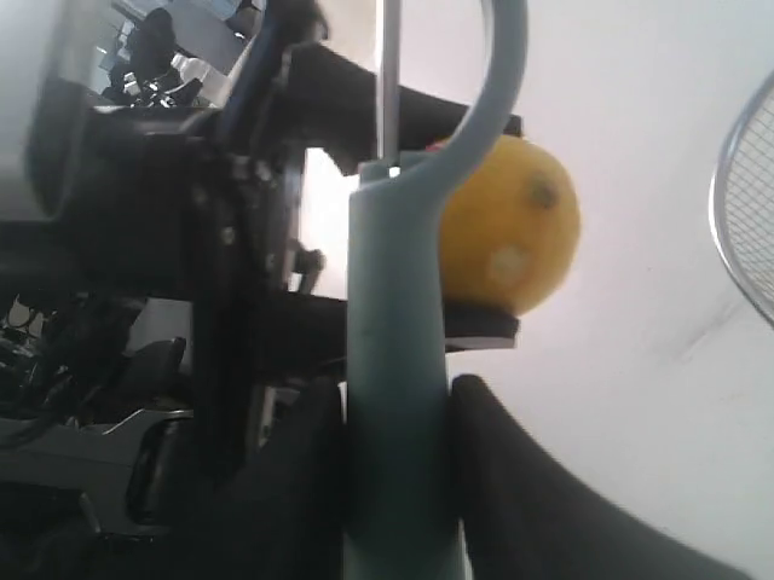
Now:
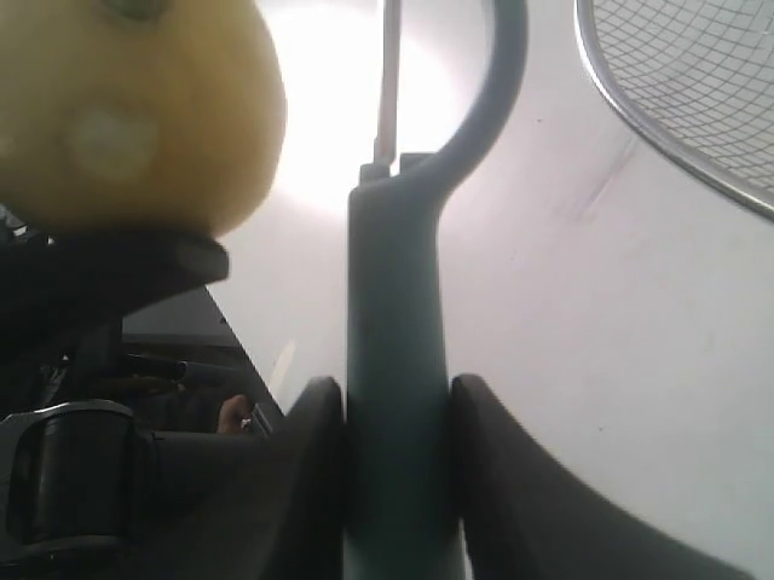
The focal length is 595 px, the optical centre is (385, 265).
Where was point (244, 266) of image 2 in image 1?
hidden
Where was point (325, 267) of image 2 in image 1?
hidden
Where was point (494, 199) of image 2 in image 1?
[596, 323]
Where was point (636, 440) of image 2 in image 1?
[705, 553]
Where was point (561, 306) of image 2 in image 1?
[650, 427]
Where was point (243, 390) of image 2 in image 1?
hidden
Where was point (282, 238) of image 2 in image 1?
hidden
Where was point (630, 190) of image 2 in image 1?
[726, 344]
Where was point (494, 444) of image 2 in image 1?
on the gripper
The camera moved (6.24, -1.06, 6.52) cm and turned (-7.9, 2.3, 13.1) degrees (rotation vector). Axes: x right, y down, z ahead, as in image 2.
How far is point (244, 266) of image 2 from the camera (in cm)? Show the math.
Same point in image 1: hidden, so can't triangulate
Depth by eye ≈ 61.4 cm
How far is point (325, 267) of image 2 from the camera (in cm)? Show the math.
Same point in image 1: hidden, so can't triangulate
Depth by eye ≈ 47.7 cm
